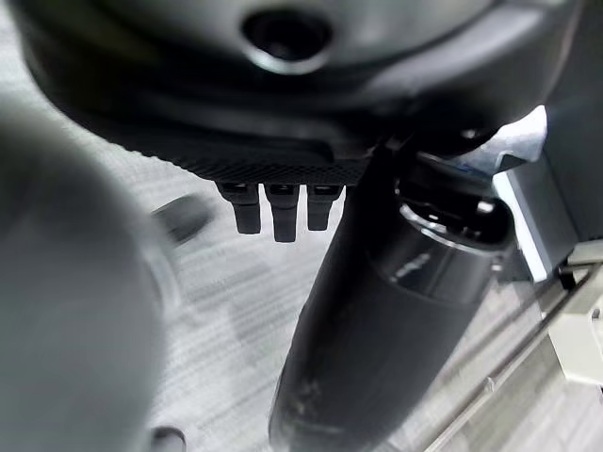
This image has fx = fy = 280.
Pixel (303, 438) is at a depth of 10 centimeters.
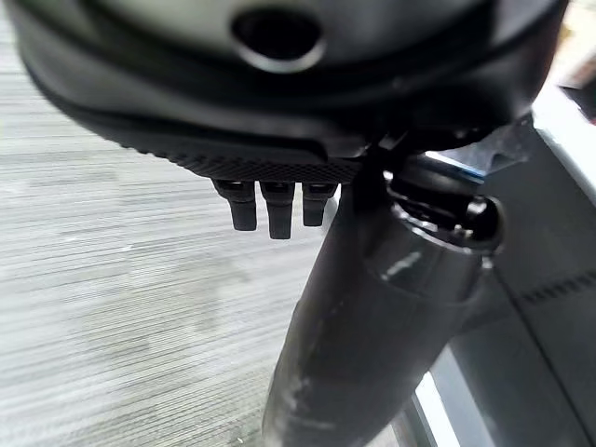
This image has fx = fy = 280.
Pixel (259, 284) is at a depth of 66 centimeters.
